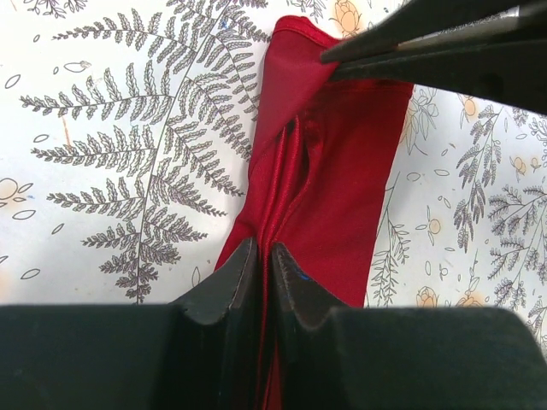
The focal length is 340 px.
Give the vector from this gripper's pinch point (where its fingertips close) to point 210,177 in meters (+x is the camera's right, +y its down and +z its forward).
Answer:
(-0.024, -0.032, 0.001)

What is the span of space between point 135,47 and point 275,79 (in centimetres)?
6.2

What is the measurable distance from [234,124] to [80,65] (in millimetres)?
67

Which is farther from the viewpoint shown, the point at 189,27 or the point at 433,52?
the point at 189,27

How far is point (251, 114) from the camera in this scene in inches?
6.33

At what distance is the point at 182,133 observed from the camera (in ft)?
0.482

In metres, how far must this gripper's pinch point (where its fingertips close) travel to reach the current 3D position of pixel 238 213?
0.020

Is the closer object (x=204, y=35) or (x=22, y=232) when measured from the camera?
(x=22, y=232)

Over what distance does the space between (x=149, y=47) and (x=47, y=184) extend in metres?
0.071

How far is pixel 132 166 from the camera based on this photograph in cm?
13.8

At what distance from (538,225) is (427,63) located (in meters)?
0.207

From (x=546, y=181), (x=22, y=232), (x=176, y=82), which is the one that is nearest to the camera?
(x=22, y=232)

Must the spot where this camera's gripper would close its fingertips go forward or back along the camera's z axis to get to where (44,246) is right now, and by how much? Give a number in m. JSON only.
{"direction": "back", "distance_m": 0.026}

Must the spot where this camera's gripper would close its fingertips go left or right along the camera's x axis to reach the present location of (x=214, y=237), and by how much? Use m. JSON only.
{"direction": "left", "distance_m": 0.022}

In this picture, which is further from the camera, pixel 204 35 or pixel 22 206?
pixel 204 35

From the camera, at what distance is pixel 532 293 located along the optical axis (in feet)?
0.773

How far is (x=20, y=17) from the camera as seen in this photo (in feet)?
0.413

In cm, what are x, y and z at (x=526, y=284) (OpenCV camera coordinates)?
(18.4, 5.4, 23.4)

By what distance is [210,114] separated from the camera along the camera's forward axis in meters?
0.153

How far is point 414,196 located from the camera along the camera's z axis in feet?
0.650

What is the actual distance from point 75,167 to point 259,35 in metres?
0.106

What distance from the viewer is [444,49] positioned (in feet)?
0.354

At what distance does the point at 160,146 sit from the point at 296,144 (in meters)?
0.060

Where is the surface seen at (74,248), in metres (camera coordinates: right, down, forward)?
(-0.074, 0.015, 0.127)

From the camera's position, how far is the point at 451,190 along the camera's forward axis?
0.211 metres

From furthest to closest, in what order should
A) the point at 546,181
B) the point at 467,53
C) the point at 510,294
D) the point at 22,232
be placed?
the point at 546,181
the point at 510,294
the point at 22,232
the point at 467,53

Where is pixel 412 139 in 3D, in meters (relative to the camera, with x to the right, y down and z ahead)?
(0.088, -0.041, 0.201)
